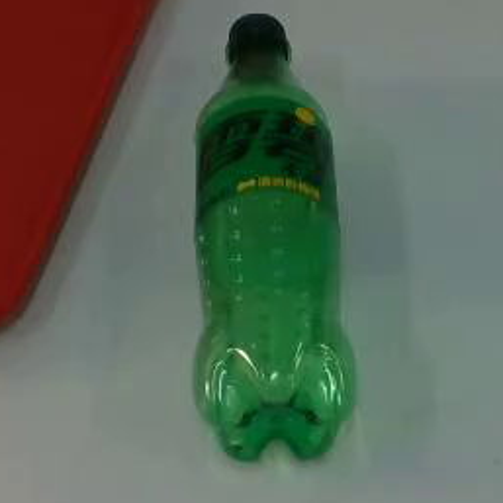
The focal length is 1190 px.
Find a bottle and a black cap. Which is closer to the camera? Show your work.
Bottle: pixel (274, 368), depth ≈ 43.9 cm
Black cap: pixel (257, 32), depth ≈ 57.3 cm
Compare the depths: 43.9 < 57.3
Closer to the camera: bottle
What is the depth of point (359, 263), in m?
0.532
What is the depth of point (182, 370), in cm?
49.4
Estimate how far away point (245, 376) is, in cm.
43.9
